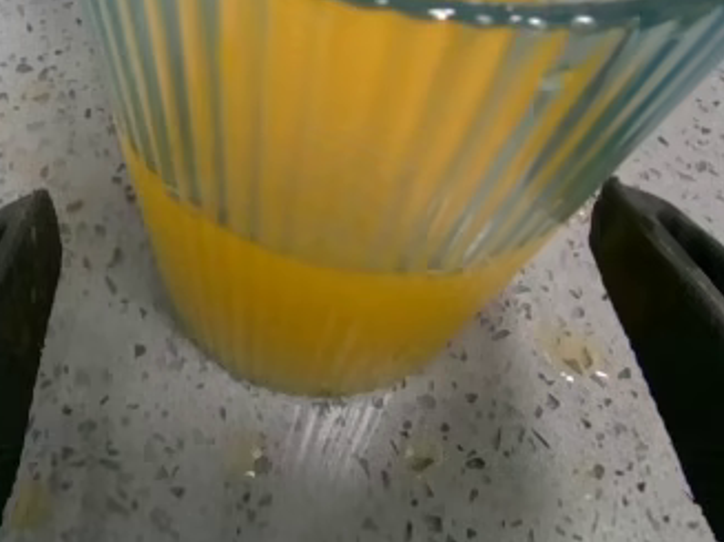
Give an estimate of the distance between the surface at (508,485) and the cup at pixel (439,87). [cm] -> 10.7
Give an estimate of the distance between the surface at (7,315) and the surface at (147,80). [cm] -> 4.3
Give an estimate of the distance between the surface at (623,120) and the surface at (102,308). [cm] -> 11.2
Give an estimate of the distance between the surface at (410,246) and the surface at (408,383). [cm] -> 7.3
